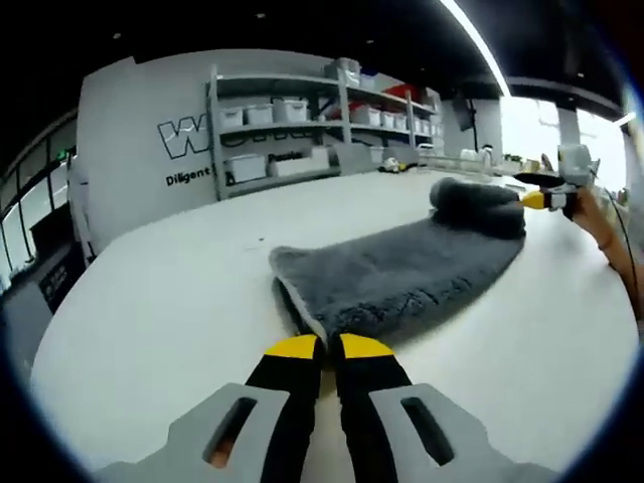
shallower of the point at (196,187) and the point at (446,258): the point at (446,258)
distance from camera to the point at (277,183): 2.62 m
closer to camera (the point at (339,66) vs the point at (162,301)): the point at (162,301)
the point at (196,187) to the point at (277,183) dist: 1.03 m
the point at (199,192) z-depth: 2.12 m
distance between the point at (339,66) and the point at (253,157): 1.70 m
